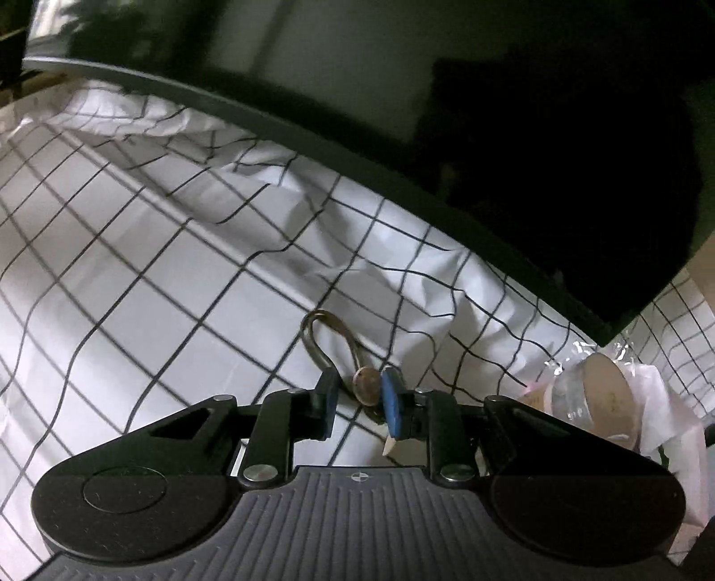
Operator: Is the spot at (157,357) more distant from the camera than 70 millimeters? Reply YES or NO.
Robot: YES
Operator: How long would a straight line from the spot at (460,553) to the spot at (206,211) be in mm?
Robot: It's about 243 millimeters.
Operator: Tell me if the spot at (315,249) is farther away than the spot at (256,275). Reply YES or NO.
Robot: YES
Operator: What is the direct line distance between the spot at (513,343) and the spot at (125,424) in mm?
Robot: That's roughly 303 millimeters.
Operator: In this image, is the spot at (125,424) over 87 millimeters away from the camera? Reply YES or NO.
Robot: YES
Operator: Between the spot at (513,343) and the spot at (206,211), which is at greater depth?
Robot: the spot at (513,343)
